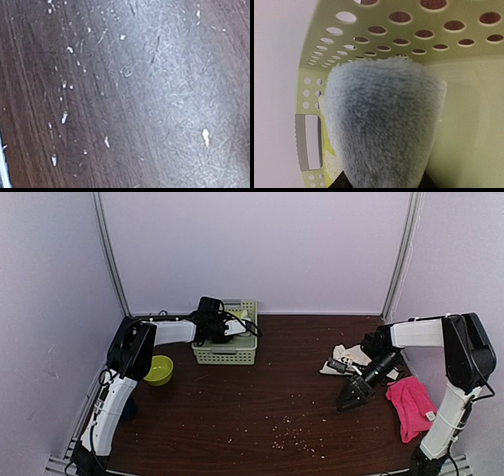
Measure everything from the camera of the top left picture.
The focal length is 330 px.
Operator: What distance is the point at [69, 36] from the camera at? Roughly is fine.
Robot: 9 inches
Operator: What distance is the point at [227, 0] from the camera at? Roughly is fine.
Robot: 6 inches
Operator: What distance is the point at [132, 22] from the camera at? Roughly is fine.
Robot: 7 inches
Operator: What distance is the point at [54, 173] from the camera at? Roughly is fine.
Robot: 9 inches
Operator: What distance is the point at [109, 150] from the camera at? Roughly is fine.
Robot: 8 inches
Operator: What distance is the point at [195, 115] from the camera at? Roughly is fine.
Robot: 6 inches
